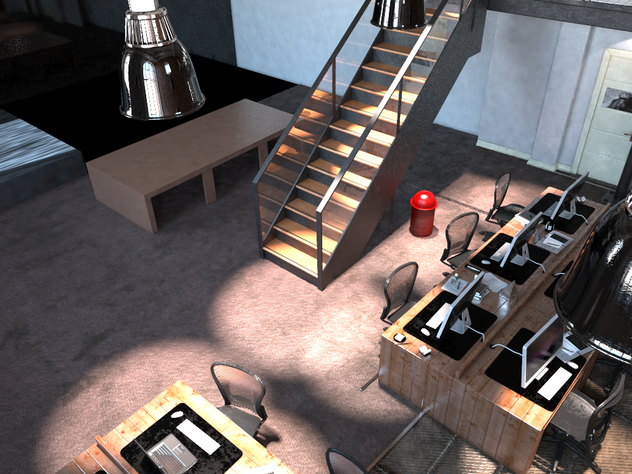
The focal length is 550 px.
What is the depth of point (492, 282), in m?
6.42
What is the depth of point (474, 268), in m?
6.59
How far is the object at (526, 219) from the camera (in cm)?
745.0
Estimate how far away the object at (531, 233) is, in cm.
714.9
